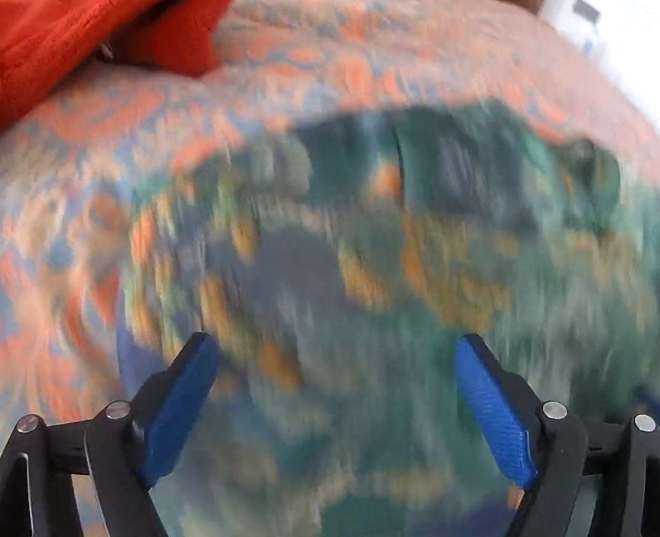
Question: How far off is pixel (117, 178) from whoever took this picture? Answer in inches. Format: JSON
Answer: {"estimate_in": 7.3}

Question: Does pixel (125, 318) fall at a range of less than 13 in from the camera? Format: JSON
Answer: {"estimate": true}

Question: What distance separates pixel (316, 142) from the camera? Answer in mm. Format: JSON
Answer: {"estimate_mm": 205}

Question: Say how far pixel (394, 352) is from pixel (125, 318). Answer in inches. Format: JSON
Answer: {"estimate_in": 4.8}

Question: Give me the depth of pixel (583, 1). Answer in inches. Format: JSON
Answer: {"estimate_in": 43.1}

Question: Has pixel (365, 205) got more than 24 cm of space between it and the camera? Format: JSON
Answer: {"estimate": false}

